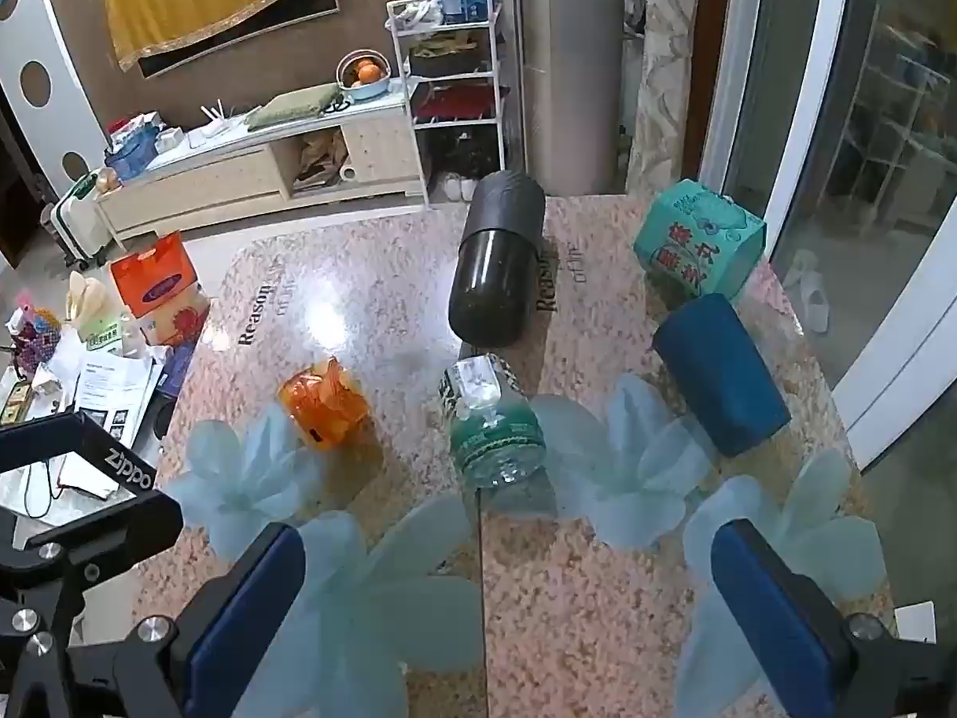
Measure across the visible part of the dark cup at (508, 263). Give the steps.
True size ≈ 7.6 cm
Edges: (458, 253), (541, 270)
Size in pixels = √((541 - 458)² + (270 - 253)²) = 85 px
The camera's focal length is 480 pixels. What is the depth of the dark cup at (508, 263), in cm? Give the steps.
Distance from the camera = focal length × true size / size in pixels = 480 × 7.6 / 85 = 42.9 cm
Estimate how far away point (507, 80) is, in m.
1.46
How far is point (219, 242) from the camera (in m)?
1.82
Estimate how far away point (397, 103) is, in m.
1.49
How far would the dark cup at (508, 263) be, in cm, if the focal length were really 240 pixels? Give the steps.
Distance from the camera = focal length × true size / size in pixels = 240 × 7.6 / 85 = 21.5 cm
